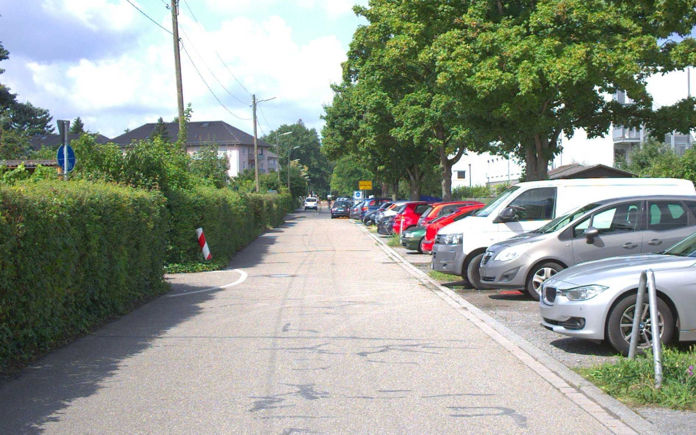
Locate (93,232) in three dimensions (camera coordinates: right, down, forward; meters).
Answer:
(-2.94, 0.17, 14.52)

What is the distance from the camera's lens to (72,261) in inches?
521

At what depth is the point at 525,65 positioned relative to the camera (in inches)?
876

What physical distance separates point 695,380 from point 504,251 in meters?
9.90

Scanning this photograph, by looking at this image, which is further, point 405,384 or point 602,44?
point 602,44

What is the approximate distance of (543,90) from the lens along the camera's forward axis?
22.2m

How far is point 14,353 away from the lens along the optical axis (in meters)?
11.3

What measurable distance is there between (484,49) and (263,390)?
13.8m

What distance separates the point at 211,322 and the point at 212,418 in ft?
23.7

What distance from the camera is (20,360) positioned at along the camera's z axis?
11.5 metres

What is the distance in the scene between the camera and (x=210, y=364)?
11.8 m

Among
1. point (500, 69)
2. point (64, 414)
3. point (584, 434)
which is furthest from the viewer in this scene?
point (500, 69)

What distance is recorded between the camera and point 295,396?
9934 mm

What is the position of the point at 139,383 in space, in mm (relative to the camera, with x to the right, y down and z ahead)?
(-1753, 1388, 10549)

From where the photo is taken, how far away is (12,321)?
1129cm

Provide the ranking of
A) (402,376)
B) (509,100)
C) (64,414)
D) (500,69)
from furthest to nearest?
1. (509,100)
2. (500,69)
3. (402,376)
4. (64,414)

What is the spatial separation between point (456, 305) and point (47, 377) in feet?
29.3

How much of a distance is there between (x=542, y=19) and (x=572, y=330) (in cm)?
1093

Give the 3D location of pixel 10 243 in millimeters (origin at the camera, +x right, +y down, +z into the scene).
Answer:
(-2952, 229, 10984)

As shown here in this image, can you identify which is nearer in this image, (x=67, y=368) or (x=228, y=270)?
(x=67, y=368)

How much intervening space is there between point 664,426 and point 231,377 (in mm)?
3948

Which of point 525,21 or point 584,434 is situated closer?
point 584,434

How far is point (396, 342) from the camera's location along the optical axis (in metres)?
13.8
